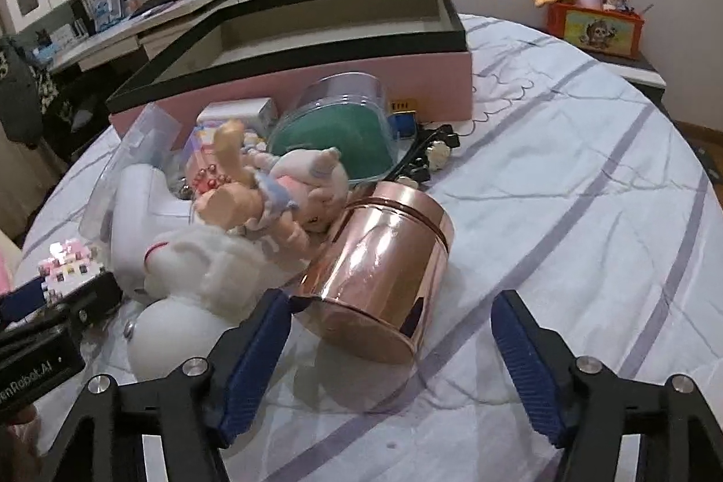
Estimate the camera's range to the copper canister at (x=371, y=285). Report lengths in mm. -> 102 mm from the camera.
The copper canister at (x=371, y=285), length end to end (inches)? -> It's about 2.4 in long.
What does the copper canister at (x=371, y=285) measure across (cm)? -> About 3.9 cm across.
